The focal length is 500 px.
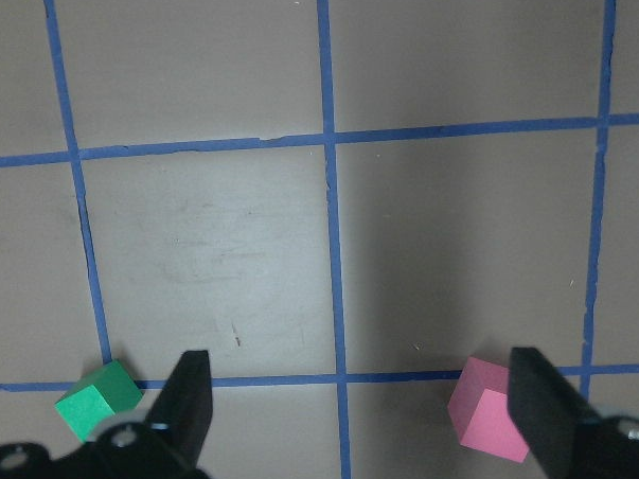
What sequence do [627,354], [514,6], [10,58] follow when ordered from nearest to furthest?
[514,6] < [10,58] < [627,354]

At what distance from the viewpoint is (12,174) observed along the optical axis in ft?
1.535

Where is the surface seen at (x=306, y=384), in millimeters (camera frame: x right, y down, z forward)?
(-13, 146, 501)

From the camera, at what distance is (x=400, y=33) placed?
0.422 metres

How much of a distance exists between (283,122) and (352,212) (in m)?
0.103

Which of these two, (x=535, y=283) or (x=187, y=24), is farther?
(x=535, y=283)

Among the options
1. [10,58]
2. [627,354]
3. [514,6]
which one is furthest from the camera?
[627,354]

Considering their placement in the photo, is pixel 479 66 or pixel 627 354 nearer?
pixel 479 66

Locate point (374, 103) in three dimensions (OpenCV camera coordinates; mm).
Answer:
(48, -120, 436)

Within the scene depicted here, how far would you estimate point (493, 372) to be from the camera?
463 mm

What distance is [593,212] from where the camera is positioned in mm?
446

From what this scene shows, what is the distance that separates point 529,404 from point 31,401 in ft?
1.794

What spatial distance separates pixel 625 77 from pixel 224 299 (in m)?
0.411

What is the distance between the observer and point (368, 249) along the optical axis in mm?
466

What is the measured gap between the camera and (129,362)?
1.660 feet

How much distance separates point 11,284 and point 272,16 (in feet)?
1.190

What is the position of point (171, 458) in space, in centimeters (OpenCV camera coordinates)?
(-2.8, 4.1, 9.3)

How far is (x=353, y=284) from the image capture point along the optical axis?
474 mm

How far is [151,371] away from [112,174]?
201mm

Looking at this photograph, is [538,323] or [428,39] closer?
[428,39]

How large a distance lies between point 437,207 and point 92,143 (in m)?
0.322

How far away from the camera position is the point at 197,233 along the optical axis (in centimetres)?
47.1

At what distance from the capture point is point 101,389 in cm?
46.3
